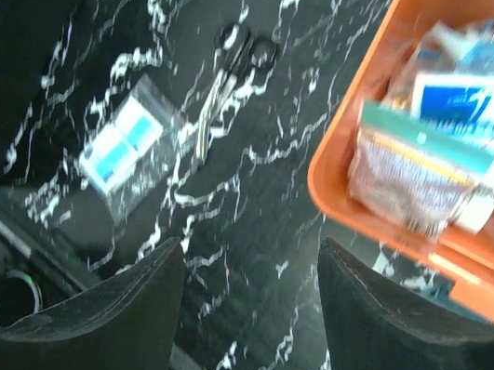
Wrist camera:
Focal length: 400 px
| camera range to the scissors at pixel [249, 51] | 36.9 cm |
